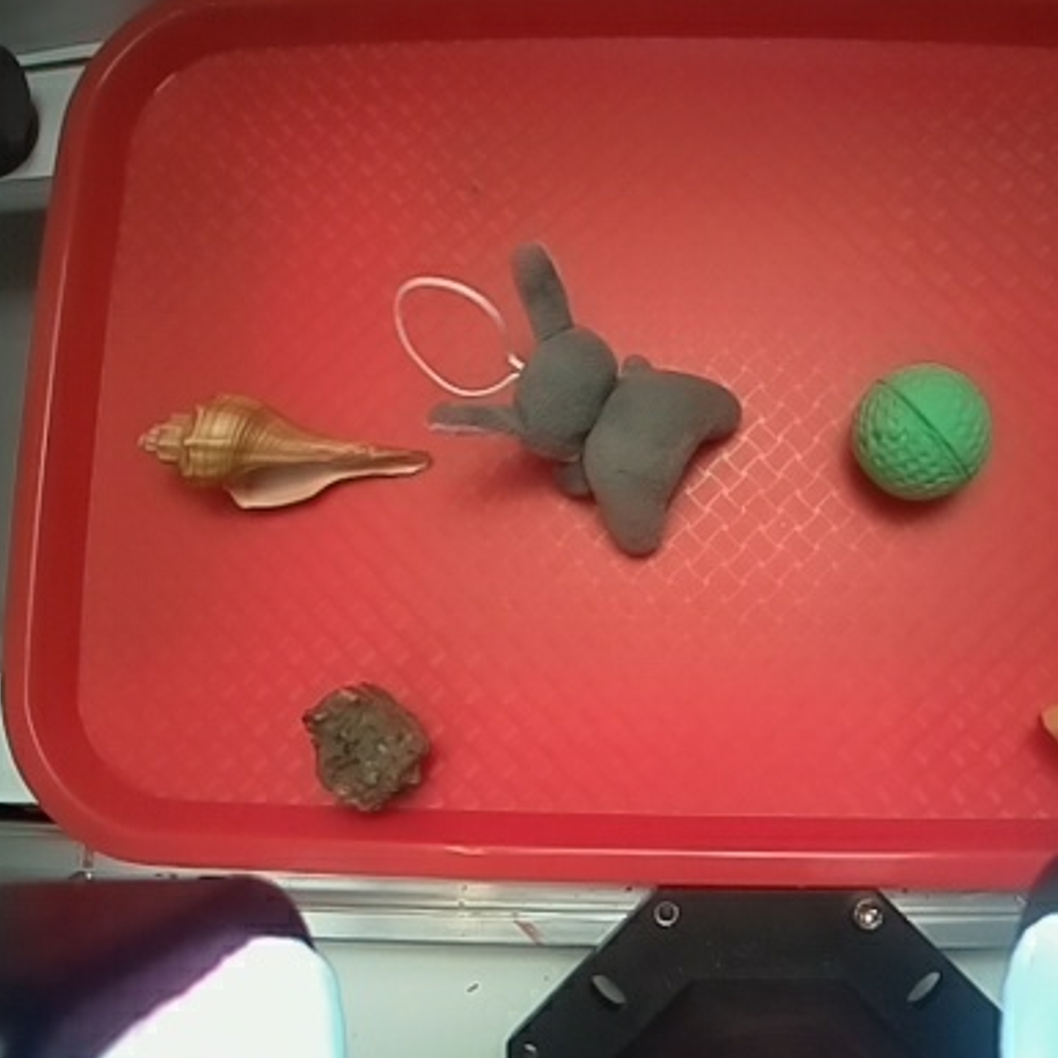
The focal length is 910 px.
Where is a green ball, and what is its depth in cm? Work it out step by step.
Location: (921, 432)
Endpoints: (853, 432), (990, 432)
Size in pixels = 990 − 853 = 137 px
Physical size ≈ 4.4 cm
Depth = focal length × physical size / size in pixels = 910 × 4.4 / 137 = 29.2 cm
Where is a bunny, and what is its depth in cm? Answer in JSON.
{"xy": [600, 421], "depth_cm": 29.6}
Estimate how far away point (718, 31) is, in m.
0.33
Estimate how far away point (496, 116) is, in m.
0.33
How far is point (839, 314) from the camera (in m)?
0.32
